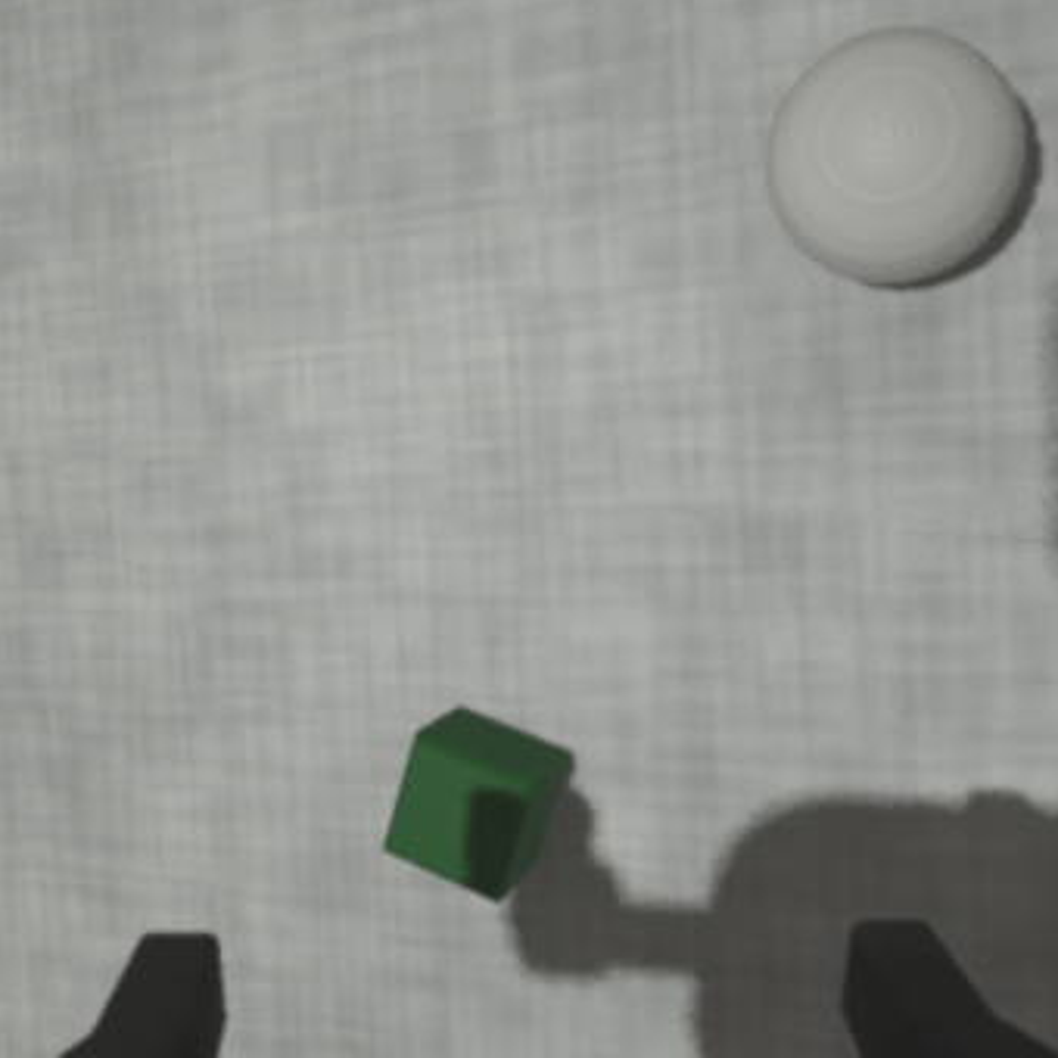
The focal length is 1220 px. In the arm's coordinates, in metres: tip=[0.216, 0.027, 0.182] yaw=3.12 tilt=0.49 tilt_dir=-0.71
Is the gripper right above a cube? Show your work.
Cube: at (474, 801)
Going straight down, the gripper lands at: (701, 751)
Gap right in the picture ≈ -0.041 m
Gap up in the picture ≈ -0.007 m
Picture right, in the arm's axes = (cos(yaw), sin(yaw)) = (cos(3.12), sin(3.12)) = (-1.000, 0.022)
Picture up, in the arm's axes = (-sin(yaw), cos(yaw)) = (-0.022, -1.000)
Move = gap right · picture right + gap up · picture up = -0.041 · (-1.000, 0.022) + (-0.007) · (-0.022, -1.000) = (0.041, 0.006) m
Target = tip + move = (0.216, 0.027) + (0.041, 0.006) = (0.257, 0.033) m
Distance to move = √(0.041² + 0.006²) = 0.041 m
Lined up (within 0.02 m)? 0.041 ≥ 0.02, so no
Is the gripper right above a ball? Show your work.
Ball: at (894, 157)
Going straight down, the gripper lands at: (701, 751)
Gap right in the picture ≈ 0.039 m
Gap up in the picture ≈ 0.110 m
Picture right, in the arm's axes = (cos(yaw), sin(yaw)) = (cos(3.12), sin(3.12)) = (-1.000, 0.022)
Picture up, in the arm's axes = (-sin(yaw), cos(yaw)) = (-0.022, -1.000)
Move = gap right · picture right + gap up · picture up = 0.039 · (-1.000, 0.022) + 0.110 · (-0.022, -1.000) = (-0.041, -0.109) m
Target = tip + move = (0.216, 0.027) + (-0.041, -0.109) = (0.175, -0.082) m
Distance to move = √((-0.041)² + (-0.109)²) = 0.116 m
Lined up (within 0.02 m)? 0.116 ≥ 0.02, so no
